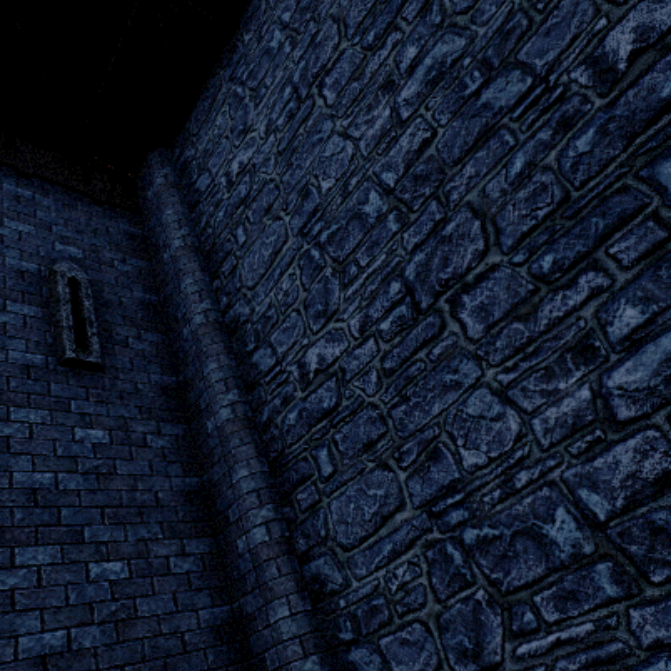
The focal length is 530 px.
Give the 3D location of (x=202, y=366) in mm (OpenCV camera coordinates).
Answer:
(-1693, 409, 6614)

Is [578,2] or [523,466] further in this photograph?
[578,2]

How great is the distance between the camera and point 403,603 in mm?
4283

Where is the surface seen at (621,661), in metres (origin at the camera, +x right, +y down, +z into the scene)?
(1.71, 1.97, 3.19)

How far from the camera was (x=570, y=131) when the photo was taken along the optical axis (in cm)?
425

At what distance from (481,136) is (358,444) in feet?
9.36

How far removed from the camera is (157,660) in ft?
14.4

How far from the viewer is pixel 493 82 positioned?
483 centimetres

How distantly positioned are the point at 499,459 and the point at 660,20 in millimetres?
3102

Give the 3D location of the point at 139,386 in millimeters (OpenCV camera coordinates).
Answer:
(-2455, 647, 6417)

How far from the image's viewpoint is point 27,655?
3778 millimetres

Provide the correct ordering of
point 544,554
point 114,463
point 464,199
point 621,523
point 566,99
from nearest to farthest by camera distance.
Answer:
point 621,523, point 544,554, point 566,99, point 464,199, point 114,463

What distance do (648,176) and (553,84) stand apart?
1138 mm

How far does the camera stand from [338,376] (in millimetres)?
5367

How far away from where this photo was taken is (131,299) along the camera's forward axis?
7380 mm

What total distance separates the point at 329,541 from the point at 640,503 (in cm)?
268

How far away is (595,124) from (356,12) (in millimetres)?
3431

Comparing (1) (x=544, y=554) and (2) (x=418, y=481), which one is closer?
(1) (x=544, y=554)

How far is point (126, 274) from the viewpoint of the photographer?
302 inches

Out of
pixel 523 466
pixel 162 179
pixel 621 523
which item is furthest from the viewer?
pixel 162 179

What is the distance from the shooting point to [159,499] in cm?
552

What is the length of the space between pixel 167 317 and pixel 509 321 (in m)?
4.97

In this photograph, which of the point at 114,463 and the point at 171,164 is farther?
the point at 171,164
